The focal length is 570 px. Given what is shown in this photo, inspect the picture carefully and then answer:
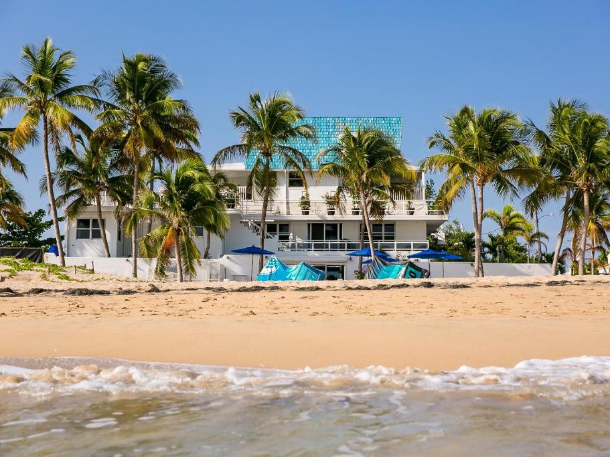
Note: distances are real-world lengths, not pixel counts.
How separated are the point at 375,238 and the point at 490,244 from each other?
12481 millimetres

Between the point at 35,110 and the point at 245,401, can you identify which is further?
the point at 35,110

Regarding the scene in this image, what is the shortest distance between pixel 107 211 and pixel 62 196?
9.47ft

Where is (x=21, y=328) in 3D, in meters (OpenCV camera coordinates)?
(-3.73, 1.32, 7.59)

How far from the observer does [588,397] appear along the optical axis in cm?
444

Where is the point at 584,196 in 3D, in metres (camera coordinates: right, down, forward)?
(12.69, -1.46, 25.81)

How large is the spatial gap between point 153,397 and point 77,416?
0.66 m

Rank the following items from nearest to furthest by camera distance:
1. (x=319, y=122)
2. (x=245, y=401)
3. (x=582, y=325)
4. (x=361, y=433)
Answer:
(x=361, y=433) → (x=245, y=401) → (x=582, y=325) → (x=319, y=122)

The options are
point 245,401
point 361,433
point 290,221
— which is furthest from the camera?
point 290,221

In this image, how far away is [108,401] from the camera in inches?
170

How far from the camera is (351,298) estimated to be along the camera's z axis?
38.6 ft

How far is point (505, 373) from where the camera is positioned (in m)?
5.16

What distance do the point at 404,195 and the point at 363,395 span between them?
2834cm

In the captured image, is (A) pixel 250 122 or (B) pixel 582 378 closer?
(B) pixel 582 378

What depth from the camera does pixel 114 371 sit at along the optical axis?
5.22 metres

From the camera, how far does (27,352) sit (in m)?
6.35

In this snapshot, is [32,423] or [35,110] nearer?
[32,423]

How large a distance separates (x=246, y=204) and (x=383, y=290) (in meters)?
20.6

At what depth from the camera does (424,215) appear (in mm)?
32395

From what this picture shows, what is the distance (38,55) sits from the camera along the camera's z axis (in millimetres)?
25021

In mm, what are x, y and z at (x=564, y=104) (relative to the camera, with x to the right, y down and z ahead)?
(12619, -6066, 27736)

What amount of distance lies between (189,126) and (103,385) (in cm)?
2514

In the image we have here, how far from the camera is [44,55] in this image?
24.9 m
